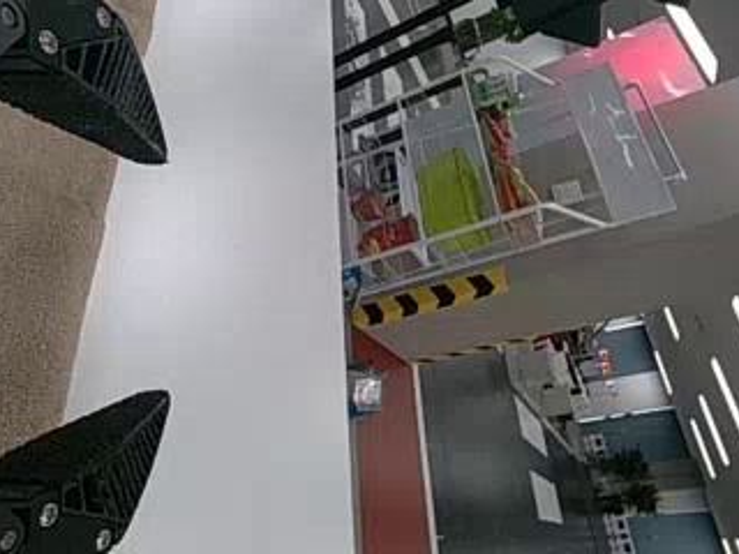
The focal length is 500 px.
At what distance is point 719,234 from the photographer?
2.112 m

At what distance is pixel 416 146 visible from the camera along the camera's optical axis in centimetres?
218.6

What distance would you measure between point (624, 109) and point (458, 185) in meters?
0.716

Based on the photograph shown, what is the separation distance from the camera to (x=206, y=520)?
364mm

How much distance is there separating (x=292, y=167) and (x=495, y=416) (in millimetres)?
5374

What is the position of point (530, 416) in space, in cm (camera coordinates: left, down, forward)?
(-239.1, 208.5, 751.9)

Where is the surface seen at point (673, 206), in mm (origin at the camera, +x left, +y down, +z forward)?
(-1031, -240, 1710)

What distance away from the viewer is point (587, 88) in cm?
198.5

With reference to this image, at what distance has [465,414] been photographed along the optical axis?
178.40 inches

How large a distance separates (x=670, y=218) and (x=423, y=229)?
1092mm

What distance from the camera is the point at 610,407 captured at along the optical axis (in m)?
10.943

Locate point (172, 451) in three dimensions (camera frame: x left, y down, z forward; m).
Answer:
(0.141, 0.125, 0.355)

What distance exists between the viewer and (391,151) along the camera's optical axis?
246.5cm

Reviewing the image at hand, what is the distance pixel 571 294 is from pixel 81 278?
8.226ft

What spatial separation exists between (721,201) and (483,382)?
3726mm

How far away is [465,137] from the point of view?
2025 millimetres

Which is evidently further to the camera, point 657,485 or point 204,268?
point 657,485

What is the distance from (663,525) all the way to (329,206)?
12.397 m

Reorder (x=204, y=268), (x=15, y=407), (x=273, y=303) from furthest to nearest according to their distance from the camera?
(x=273, y=303), (x=204, y=268), (x=15, y=407)

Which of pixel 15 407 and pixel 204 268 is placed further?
pixel 204 268

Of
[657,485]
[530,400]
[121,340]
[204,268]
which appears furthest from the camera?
[657,485]

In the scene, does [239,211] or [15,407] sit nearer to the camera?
[15,407]

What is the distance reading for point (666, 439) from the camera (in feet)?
35.315
